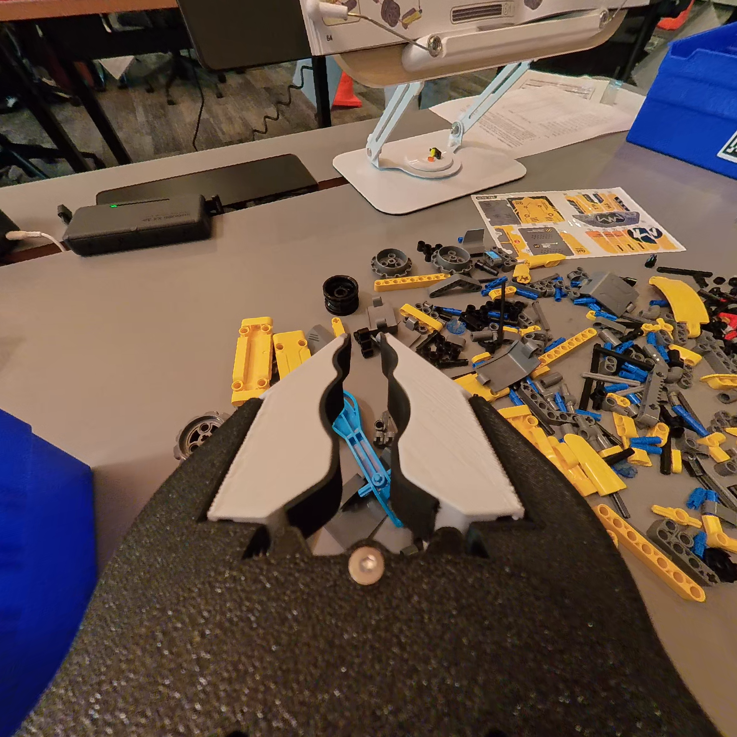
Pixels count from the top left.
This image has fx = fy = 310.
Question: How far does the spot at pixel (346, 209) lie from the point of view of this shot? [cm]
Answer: 36.3 cm

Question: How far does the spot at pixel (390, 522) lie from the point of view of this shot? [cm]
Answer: 17.9 cm

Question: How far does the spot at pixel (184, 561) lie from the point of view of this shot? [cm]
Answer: 5.6 cm

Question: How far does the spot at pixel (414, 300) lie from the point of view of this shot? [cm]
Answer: 28.1 cm

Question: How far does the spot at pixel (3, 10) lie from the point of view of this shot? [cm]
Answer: 86.2 cm

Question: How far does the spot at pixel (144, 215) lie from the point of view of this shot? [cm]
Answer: 31.6 cm

